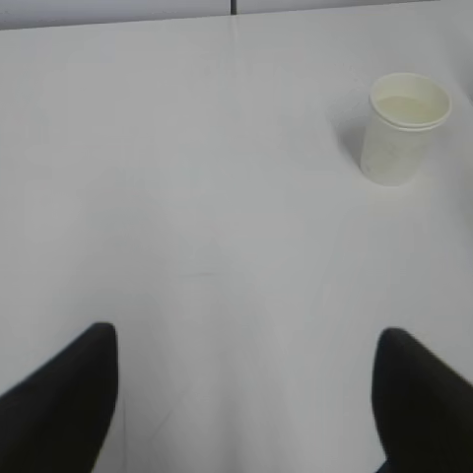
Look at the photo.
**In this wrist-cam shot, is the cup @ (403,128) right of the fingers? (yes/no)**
yes

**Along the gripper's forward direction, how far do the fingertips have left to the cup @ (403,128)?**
0.287 m

